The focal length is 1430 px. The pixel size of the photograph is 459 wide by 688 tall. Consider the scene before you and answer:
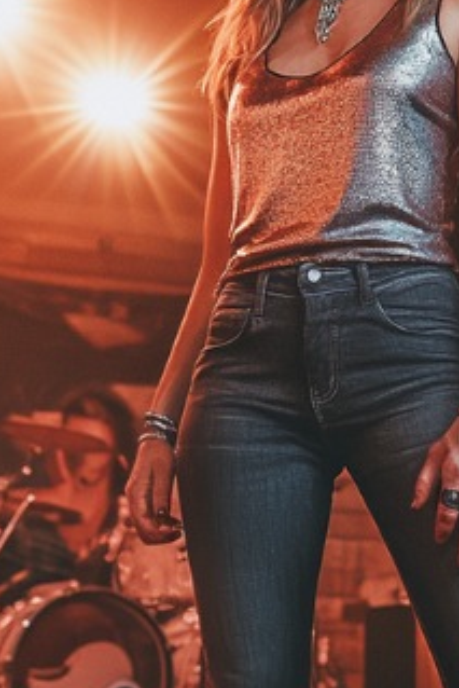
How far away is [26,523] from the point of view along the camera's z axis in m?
7.55

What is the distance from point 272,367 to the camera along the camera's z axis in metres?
1.60

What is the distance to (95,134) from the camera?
7.58 m

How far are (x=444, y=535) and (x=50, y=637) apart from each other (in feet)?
14.2

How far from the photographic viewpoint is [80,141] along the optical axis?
7.71 metres

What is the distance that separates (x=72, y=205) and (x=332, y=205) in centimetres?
713

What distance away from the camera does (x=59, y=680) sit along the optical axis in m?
5.50

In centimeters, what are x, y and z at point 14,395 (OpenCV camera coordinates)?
(-118, 29, 796)

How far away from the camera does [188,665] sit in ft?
20.8

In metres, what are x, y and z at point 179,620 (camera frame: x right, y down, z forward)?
(-0.23, 1.27, 6.56)

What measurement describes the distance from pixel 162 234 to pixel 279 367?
7.12 metres

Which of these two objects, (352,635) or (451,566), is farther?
(352,635)

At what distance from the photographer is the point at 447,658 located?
57.2 inches

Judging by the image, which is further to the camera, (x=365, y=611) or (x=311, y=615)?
(x=365, y=611)

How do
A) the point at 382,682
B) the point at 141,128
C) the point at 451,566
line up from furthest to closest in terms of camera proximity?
the point at 141,128 > the point at 382,682 > the point at 451,566

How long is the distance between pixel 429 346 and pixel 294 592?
0.31m

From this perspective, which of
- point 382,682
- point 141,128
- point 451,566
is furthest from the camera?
point 141,128

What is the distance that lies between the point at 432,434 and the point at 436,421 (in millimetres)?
15

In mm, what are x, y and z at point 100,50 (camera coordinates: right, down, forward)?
(-562, -1281, 6374)

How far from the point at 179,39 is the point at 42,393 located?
8.47 feet

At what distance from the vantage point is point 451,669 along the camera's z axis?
56.9 inches

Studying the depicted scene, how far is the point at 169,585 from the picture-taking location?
6.86 metres

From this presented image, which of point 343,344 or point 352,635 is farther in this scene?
point 352,635
